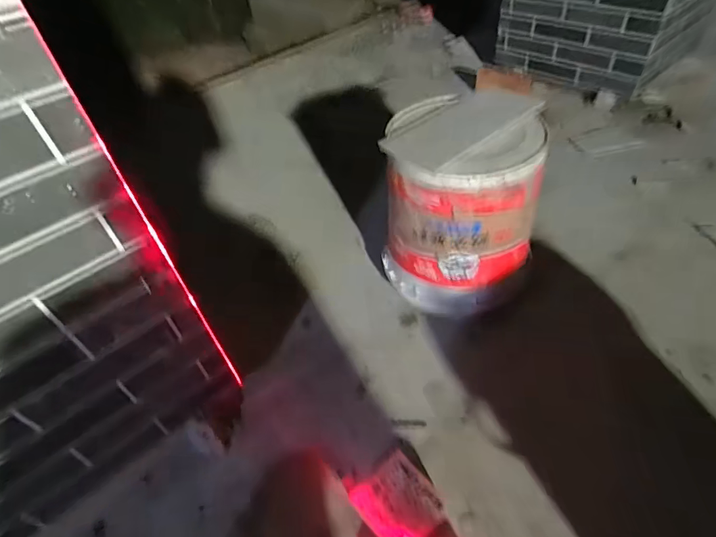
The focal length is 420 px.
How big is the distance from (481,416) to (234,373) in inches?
17.35

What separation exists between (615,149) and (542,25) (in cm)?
57.8

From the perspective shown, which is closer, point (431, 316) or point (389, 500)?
point (389, 500)

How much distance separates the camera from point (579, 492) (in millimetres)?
650

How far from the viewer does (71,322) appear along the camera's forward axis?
19.69 inches

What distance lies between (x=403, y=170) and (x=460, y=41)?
5.010ft

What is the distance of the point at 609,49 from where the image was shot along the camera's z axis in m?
1.416

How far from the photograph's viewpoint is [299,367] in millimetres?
821

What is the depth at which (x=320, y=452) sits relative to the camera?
71.1 cm

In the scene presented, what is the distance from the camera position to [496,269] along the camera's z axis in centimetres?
80.1

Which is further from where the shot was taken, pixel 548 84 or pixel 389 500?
pixel 548 84

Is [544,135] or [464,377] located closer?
[544,135]

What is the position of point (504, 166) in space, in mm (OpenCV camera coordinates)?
(226, -158, 652)

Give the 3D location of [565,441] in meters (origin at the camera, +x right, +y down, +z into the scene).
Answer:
(0.329, 0.275, 0.668)

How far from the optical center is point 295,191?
3.936ft

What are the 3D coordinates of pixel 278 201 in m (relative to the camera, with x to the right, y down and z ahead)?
(-0.228, -0.190, 1.201)

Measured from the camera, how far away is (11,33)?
34.6 cm

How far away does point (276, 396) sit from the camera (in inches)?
30.95

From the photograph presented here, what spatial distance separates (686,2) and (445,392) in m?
1.571

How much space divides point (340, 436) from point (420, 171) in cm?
46.4

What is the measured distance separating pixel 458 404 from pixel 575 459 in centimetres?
19.4

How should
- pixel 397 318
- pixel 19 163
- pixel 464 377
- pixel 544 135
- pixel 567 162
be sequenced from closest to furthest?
1. pixel 19 163
2. pixel 544 135
3. pixel 464 377
4. pixel 397 318
5. pixel 567 162

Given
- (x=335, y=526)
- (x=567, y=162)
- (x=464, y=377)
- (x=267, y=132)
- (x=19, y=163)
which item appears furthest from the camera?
(x=567, y=162)
